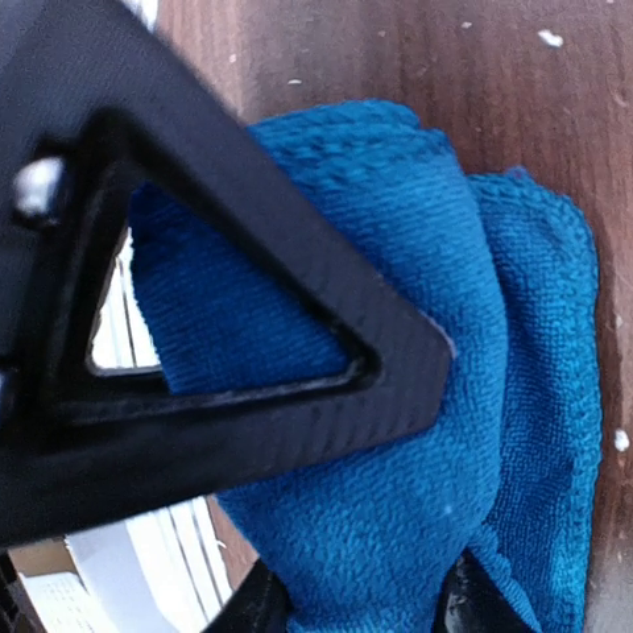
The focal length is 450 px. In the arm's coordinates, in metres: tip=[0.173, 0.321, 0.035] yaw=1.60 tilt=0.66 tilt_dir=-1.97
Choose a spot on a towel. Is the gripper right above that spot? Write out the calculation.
Towel: pixel (361, 533)
Going straight down, the gripper lands at: (420, 504)
Offset right in the image: about 0.013 m (measured in the arm's xy plane; from this camera angle, the point appears left of the landing spot)
Offset up in the image: about 0.023 m (measured in the arm's xy plane; from this camera angle, the point appears below the landing spot)
Image right, in the arm's axes = (cos(yaw), sin(yaw)) = (cos(1.60), sin(1.60)) = (-0.029, 1.000)
Image up, in the arm's axes = (-sin(yaw), cos(yaw)) = (-1.000, -0.029)
Move = offset right * image right + offset up * image up = 0.013 * (-0.029, 1.000) + 0.023 * (-1.000, -0.029) = (-0.023, 0.012) m
New position = tip + move = (0.173, 0.321) + (-0.023, 0.012) = (0.150, 0.333) m
Length of the move = sqrt((-0.023)^2 + 0.012^2) = 0.026 m
Lined up (within 0.02 m)? 0.026 >= 0.02, so no
